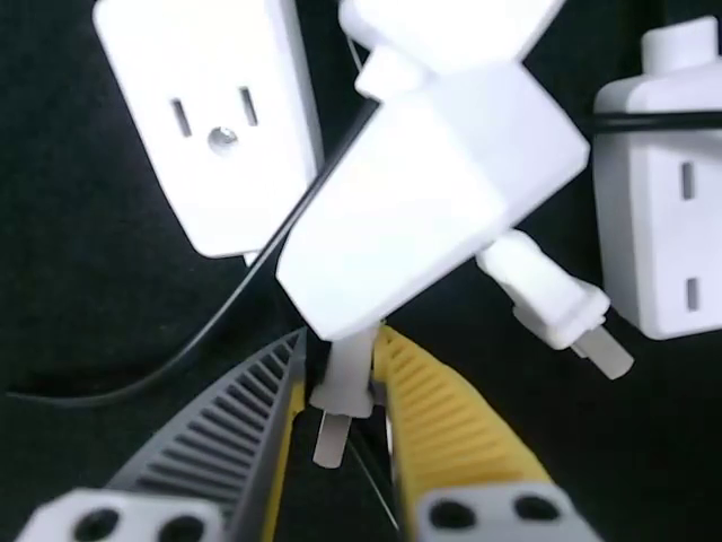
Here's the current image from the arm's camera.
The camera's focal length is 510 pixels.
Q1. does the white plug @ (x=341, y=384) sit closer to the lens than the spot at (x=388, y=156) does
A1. no

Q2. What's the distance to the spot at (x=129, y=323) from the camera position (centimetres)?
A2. 15.2 centimetres

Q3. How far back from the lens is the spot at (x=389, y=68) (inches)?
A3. 3.9 inches

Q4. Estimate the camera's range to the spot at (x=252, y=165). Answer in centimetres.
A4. 10.4 centimetres

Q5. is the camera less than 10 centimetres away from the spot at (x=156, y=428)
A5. no

